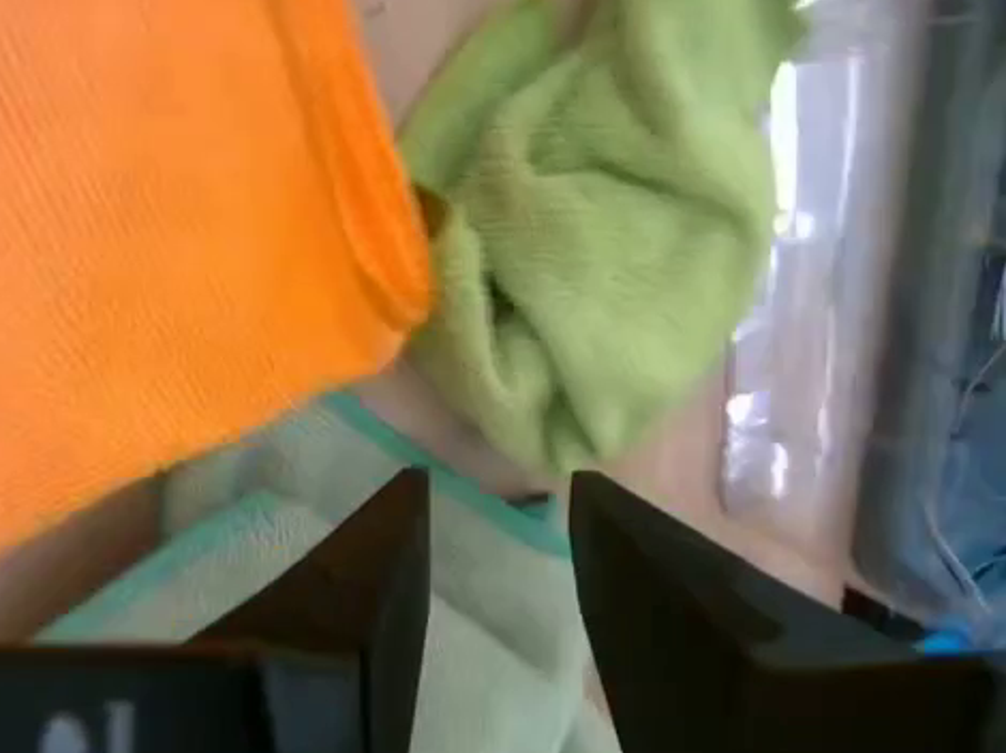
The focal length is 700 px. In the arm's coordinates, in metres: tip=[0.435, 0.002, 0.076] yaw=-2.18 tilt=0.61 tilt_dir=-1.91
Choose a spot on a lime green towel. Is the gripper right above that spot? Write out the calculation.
Lime green towel: at (606, 236)
Where the gripper would land: (309, 401)
Gap right in the image ~ 0.075 m
Gap up in the image ~ 0.041 m
Image right, in the arm's axes = (cos(yaw), sin(yaw)) = (cos(-2.18), sin(-2.18)) = (-0.572, -0.820)
Image up, in the arm's axes = (-sin(yaw), cos(yaw)) = (0.820, -0.572)
Move = gap right * image right + gap up * image up = 0.075 * (-0.572, -0.820) + 0.041 * (0.820, -0.572) = (-0.009, -0.085) m
New position = tip + move = (0.435, 0.002) + (-0.009, -0.085) = (0.426, -0.083) m
Length of the move = sqrt((-0.009)**2 + (-0.085)**2) = 0.085 m
Lined up (within 0.02 m)? 0.085 >= 0.02, so no
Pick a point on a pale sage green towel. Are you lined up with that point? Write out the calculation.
Pale sage green towel: at (277, 535)
Where the gripper would land: (309, 401)
Gap right in the image ~ -0.015 m
Gap up in the image ~ -0.026 m
Image right, in the arm's axes = (cos(yaw), sin(yaw)) = (cos(-2.18), sin(-2.18)) = (-0.572, -0.820)
Image up, in the arm's axes = (-sin(yaw), cos(yaw)) = (0.820, -0.572)
Move = gap right * image right + gap up * image up = -0.015 * (-0.572, -0.820) + (-0.026) * (0.820, -0.572) = (-0.013, 0.027) m
New position = tip + move = (0.435, 0.002) + (-0.013, 0.027) = (0.422, 0.029) m
Length of the move = sqrt((-0.013)**2 + 0.027**2) = 0.030 m
Lined up (within 0.02 m)? 0.030 >= 0.02, so no
